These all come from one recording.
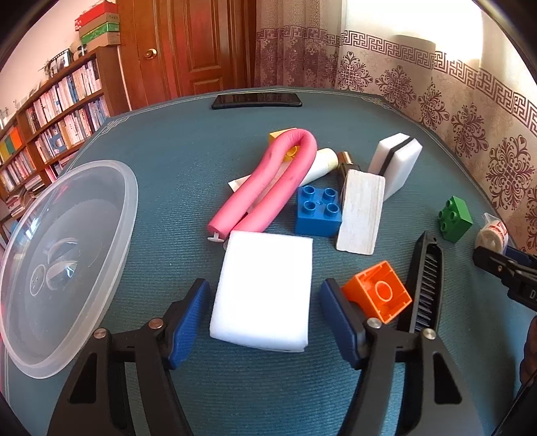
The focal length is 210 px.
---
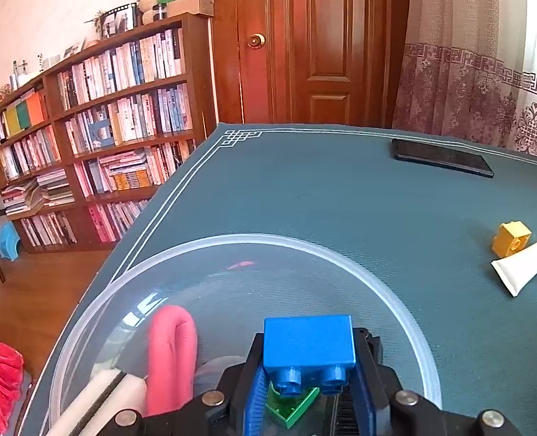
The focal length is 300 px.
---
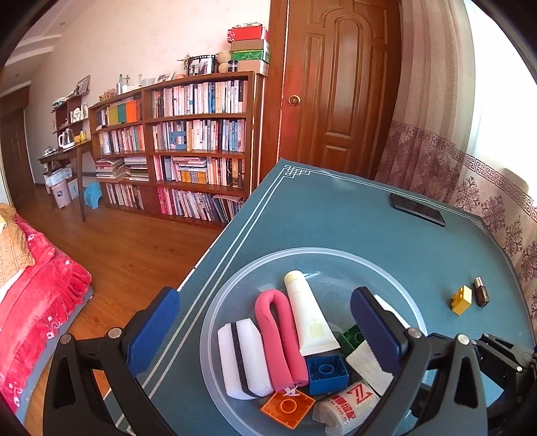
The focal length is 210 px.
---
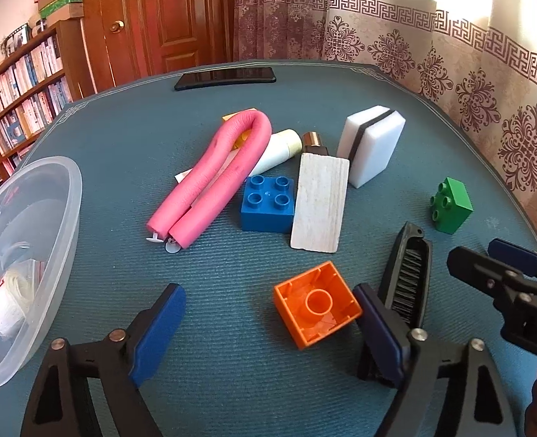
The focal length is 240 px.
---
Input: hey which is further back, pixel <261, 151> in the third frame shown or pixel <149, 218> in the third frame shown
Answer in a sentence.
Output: Depth comparison of pixel <261, 151> in the third frame shown and pixel <149, 218> in the third frame shown: the farther is pixel <149, 218> in the third frame shown.
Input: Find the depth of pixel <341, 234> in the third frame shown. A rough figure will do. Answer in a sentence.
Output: Judging by eye, pixel <341, 234> in the third frame shown is 33cm from the camera.
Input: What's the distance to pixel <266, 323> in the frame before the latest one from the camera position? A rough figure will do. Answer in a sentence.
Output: From where the picture was taken, pixel <266, 323> in the frame before the latest one is about 18cm away.
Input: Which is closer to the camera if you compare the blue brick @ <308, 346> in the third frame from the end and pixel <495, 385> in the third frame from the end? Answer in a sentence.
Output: From the camera's viewpoint, the closer of the blue brick @ <308, 346> in the third frame from the end and pixel <495, 385> in the third frame from the end is the blue brick @ <308, 346> in the third frame from the end.
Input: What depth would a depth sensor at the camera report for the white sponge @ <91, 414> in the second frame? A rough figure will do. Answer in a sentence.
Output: Seen from the camera, the white sponge @ <91, 414> in the second frame lies at a depth of 10cm.
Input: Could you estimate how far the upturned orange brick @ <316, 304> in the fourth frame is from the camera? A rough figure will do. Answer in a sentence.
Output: The upturned orange brick @ <316, 304> in the fourth frame sits 10cm from the camera.
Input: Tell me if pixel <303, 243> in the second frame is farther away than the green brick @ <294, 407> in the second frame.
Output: Yes.
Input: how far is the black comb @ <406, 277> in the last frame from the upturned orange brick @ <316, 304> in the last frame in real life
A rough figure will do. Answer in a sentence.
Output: distance from the upturned orange brick @ <316, 304> in the last frame to the black comb @ <406, 277> in the last frame is roughly 6cm
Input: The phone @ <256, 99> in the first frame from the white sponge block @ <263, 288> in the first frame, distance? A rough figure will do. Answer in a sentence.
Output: Measured in 3D, the distance from the phone @ <256, 99> in the first frame to the white sponge block @ <263, 288> in the first frame is 35cm.
